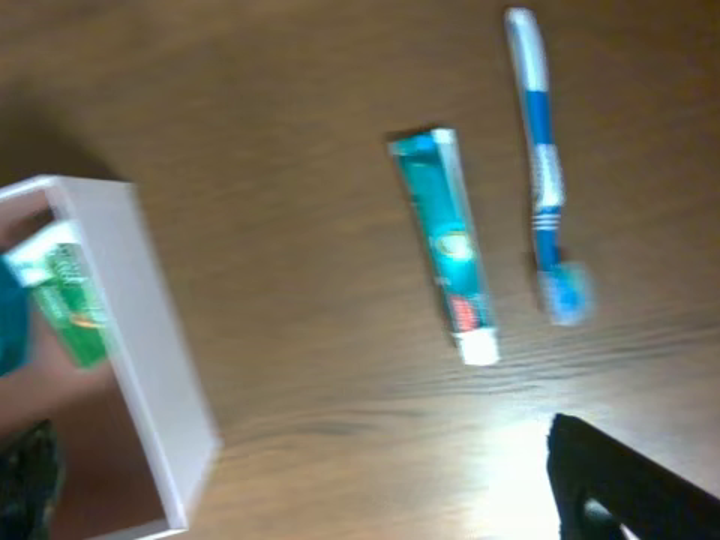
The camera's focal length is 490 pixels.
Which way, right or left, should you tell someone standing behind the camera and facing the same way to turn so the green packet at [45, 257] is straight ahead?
left
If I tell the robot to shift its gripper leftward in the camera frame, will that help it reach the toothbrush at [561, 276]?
no
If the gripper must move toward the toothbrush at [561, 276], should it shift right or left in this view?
right
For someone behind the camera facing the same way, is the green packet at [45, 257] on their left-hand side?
yes
